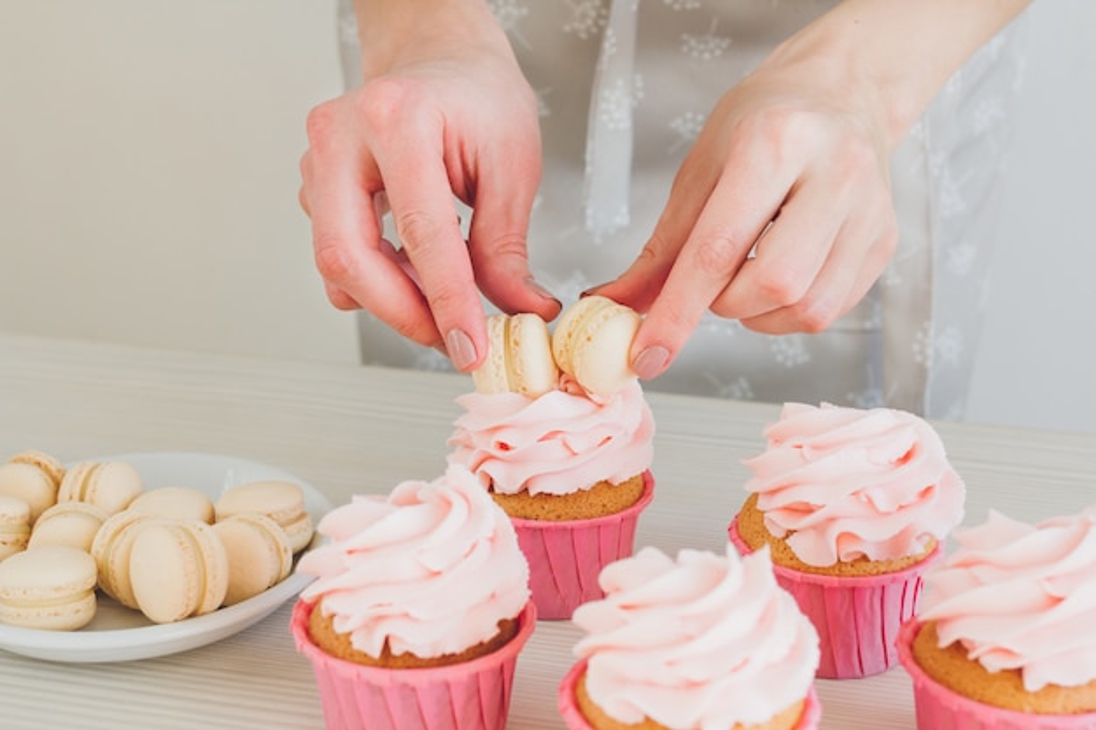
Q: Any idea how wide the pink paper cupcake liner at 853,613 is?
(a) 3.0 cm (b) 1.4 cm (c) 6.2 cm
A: c
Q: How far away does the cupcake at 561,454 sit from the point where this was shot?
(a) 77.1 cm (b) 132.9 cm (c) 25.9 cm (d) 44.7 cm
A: a
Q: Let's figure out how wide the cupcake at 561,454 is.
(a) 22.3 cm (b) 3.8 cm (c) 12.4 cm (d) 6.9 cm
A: d
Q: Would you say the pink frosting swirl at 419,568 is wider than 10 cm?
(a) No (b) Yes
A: a
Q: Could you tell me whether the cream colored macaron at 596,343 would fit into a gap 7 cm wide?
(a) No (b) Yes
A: b
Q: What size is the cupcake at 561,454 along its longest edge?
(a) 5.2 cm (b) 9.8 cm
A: b
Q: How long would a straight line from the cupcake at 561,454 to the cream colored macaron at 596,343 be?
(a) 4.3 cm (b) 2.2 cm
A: a
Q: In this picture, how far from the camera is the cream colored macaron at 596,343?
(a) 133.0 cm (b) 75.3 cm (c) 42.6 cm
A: b
